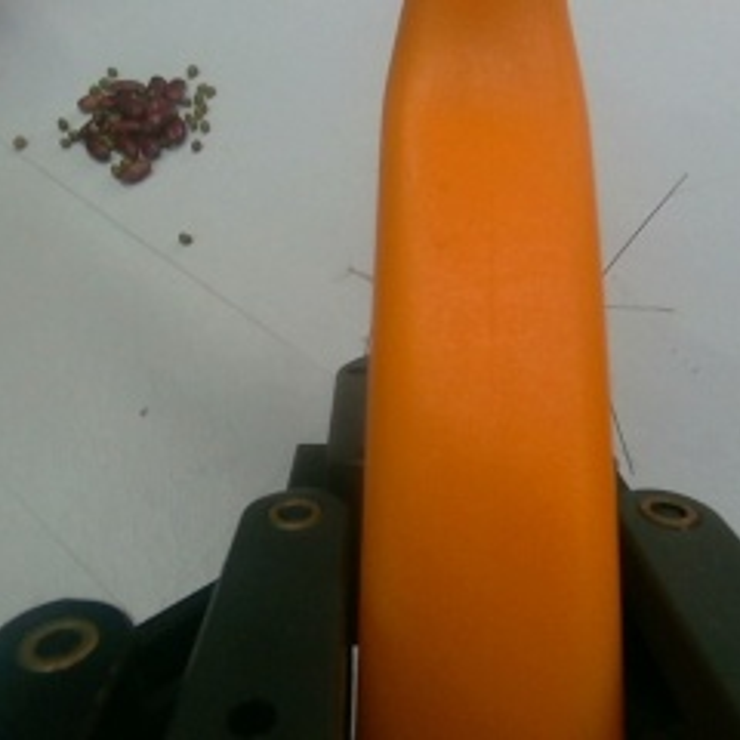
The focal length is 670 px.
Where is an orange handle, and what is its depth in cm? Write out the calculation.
Pixel: (488, 571)
Edge pixels: (371, 370), (605, 370)
Span in pixels = 605 - 371 = 234 px
Actual span ≈ 2.5 cm
Depth = focal length × actual span / span in pixels = 670 × 2.5 / 234 = 7.2 cm
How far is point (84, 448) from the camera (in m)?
0.214
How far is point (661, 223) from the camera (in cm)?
23.8
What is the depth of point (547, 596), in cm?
6.4
